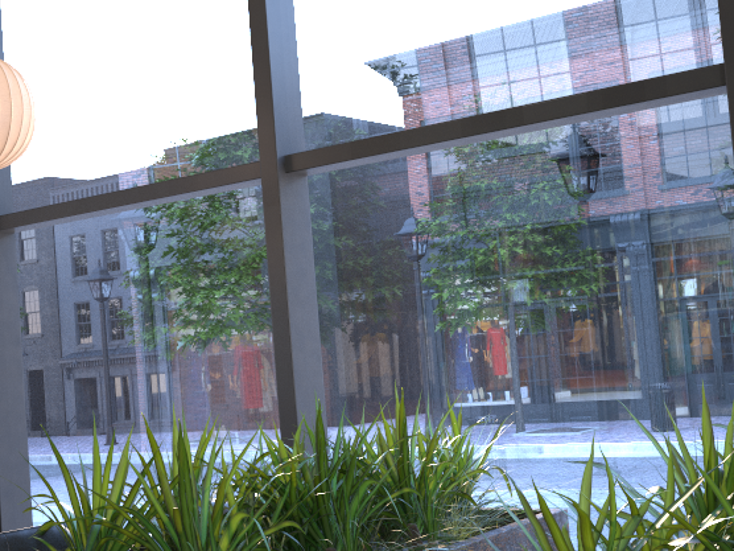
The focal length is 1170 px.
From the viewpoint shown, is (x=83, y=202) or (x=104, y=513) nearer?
(x=104, y=513)

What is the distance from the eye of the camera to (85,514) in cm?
292

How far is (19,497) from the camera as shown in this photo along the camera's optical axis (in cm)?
627

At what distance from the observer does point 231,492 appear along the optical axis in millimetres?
3200

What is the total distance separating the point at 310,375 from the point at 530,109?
1.53 meters

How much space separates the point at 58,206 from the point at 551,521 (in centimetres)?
426

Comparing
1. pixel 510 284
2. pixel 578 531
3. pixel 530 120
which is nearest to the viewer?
pixel 578 531

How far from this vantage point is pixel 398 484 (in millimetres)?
3796

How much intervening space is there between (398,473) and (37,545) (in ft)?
3.62

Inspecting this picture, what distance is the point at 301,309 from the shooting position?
5076mm

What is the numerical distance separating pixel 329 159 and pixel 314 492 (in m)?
1.93

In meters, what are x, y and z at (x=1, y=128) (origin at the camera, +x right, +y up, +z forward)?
(-1.44, 0.58, 4.64)

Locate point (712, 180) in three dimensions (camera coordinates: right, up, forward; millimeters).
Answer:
(6314, 1738, 21329)

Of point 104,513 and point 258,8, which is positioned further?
point 258,8

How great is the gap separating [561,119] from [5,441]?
3566 millimetres

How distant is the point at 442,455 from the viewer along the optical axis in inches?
169

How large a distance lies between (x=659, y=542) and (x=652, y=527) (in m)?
0.06

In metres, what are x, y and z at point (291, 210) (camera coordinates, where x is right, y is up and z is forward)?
(-0.33, 0.28, 5.09)

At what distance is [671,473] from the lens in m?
2.65

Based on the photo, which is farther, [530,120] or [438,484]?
[530,120]

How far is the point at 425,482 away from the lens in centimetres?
370

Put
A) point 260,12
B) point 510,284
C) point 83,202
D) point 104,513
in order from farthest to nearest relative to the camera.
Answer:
point 510,284 → point 83,202 → point 260,12 → point 104,513

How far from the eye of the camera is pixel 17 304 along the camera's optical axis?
6.39 m
